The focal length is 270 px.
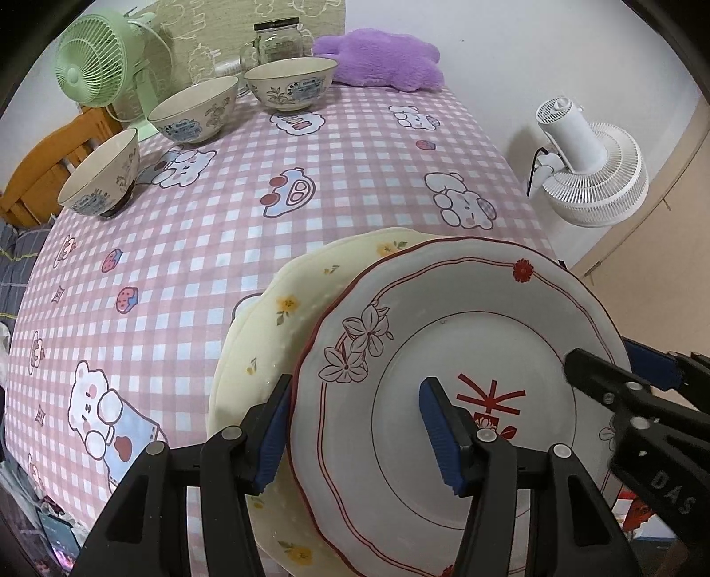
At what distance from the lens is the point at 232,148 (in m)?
0.255

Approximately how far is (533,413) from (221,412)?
0.155 metres

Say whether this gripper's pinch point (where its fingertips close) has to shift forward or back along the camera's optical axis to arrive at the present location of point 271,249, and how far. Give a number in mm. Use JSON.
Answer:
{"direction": "forward", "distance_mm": 64}

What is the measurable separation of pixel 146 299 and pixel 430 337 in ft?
0.699

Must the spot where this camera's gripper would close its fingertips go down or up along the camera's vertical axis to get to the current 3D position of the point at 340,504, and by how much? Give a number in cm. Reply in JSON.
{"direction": "down", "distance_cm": 3.8}

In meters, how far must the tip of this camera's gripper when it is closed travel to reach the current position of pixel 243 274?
0.116

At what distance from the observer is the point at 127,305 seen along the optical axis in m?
0.170

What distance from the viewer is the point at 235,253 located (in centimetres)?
19.3

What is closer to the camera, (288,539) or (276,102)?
(288,539)

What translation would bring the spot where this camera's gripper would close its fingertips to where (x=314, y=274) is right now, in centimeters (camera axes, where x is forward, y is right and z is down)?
(0.7, -2.2, -5.3)

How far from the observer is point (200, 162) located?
246 mm

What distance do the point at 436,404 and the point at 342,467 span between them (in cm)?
4.4

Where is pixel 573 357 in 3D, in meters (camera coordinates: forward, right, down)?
(0.100, 0.104, 0.023)

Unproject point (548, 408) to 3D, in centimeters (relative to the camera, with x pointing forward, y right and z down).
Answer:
(11.4, 10.2, 5.3)

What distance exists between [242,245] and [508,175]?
297mm

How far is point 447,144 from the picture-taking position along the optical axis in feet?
0.897

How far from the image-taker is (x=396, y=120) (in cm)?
29.0

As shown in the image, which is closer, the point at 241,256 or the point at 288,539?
the point at 288,539

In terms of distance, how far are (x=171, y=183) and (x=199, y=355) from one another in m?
0.214

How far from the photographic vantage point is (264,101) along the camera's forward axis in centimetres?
25.7

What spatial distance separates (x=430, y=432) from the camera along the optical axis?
9.8 cm

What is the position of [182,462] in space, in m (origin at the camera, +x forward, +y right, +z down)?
(0.061, -0.054, 0.047)

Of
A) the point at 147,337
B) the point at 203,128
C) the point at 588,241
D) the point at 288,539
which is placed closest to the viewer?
the point at 288,539

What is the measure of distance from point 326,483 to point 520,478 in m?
0.068

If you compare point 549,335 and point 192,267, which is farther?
point 192,267

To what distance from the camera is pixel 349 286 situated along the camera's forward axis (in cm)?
12.0

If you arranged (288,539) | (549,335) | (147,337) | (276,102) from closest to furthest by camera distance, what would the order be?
(288,539)
(549,335)
(147,337)
(276,102)
